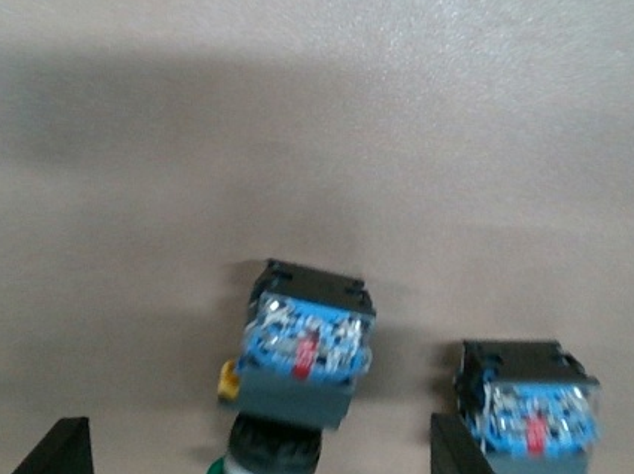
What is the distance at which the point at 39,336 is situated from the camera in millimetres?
185

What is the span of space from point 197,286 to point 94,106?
6.2 cm

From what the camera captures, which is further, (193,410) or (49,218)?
(193,410)

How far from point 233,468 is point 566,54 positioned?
15.3cm

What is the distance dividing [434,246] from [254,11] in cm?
8.8

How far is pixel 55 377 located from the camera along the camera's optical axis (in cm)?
19.0

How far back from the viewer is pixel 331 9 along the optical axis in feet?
0.52

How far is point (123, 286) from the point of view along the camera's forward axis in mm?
181

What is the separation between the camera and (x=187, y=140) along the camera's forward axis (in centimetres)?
16.7

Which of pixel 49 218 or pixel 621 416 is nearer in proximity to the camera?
pixel 49 218

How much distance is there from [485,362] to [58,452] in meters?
0.12

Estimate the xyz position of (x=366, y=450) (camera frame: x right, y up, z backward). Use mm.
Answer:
(17, -74, -202)

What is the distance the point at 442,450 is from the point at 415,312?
0.181 ft

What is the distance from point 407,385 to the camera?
19.5 centimetres

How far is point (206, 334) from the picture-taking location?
0.613 feet

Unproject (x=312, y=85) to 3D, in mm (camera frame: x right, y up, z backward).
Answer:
(-1, 43, -163)

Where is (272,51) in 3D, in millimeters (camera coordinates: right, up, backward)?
(-13, 52, -160)

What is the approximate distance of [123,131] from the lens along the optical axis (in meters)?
0.17

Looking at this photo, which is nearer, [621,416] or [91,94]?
[91,94]

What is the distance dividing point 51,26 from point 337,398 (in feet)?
0.43

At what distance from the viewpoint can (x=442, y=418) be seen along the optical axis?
14.5 centimetres
